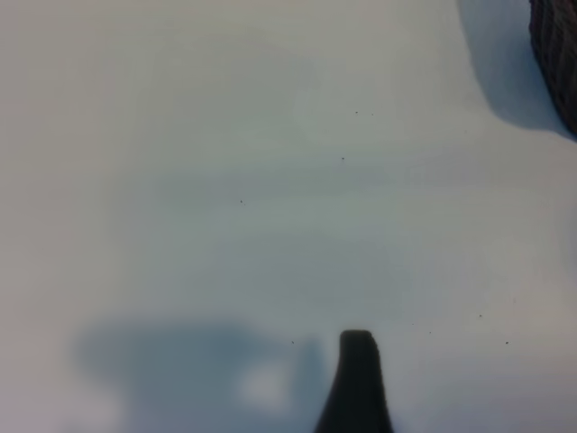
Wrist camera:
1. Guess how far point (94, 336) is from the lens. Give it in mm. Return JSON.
{"result_mm": 294}
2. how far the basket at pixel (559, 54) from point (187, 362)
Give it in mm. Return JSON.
{"result_mm": 343}
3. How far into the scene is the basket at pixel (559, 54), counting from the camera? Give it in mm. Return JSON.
{"result_mm": 353}
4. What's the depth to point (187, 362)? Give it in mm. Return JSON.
{"result_mm": 283}
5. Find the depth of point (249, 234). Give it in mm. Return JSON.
{"result_mm": 322}
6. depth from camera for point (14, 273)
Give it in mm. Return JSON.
{"result_mm": 315}
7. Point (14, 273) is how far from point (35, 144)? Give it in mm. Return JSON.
{"result_mm": 107}
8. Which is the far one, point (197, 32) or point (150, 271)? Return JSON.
{"result": "point (197, 32)"}
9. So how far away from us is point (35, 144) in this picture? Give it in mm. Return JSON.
{"result_mm": 366}
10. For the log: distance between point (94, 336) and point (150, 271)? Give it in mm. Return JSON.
{"result_mm": 51}
